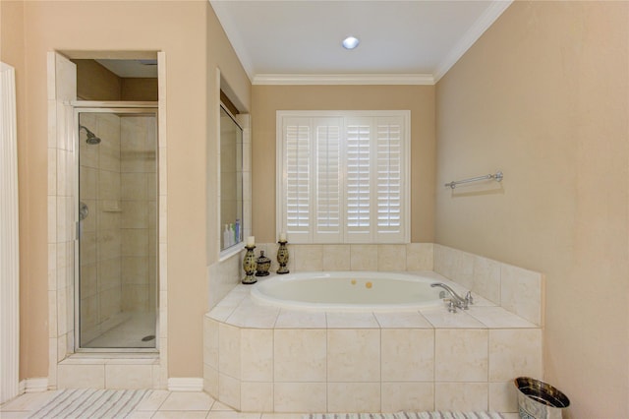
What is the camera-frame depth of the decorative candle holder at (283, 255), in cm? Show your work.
Edges: (283, 240), (283, 274)
Actual span across the view ≈ 32.9 cm
Apparent span = 274 - 240 = 34 px
Focal length ≈ 280 px
Distance from the camera = focal length × actual span / apparent span = 280 × 32.9 / 34 = 270.9 cm
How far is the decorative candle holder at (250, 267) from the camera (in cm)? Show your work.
Edges: (249, 245), (249, 284)
Actual span across the view ≈ 32.9 cm
Apparent span = 284 - 245 = 39 px
Distance from the camera = focal length × actual span / apparent span = 280 × 32.9 / 39 = 236.2 cm
